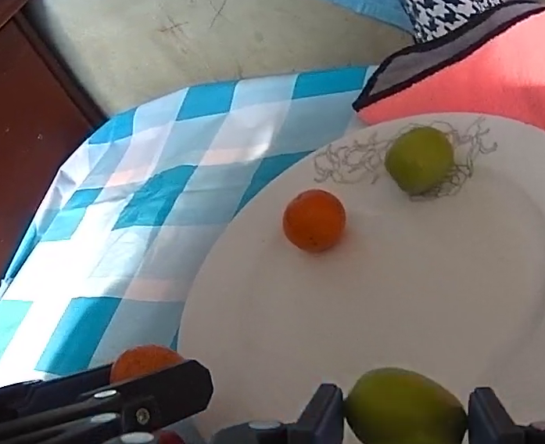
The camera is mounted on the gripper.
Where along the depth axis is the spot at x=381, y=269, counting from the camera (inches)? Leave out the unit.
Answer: 10.2
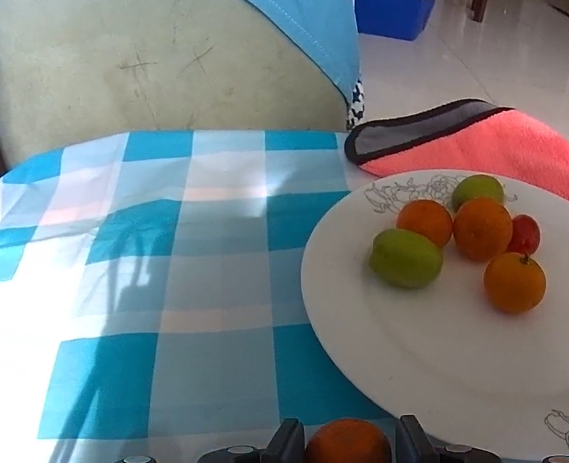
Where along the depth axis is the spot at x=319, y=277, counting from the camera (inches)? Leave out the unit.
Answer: 9.0
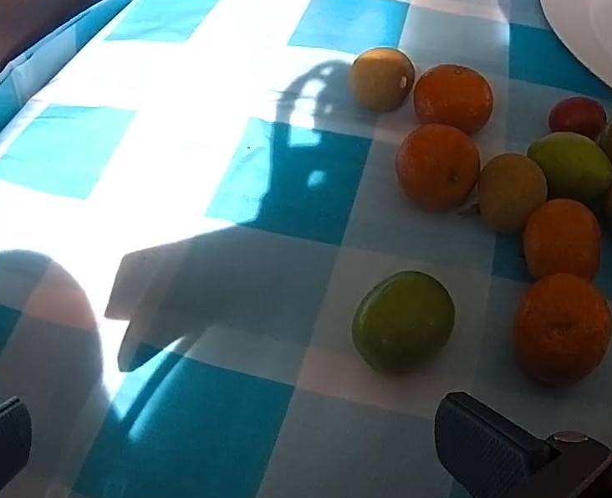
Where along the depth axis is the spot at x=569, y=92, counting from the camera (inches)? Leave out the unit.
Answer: 10.9
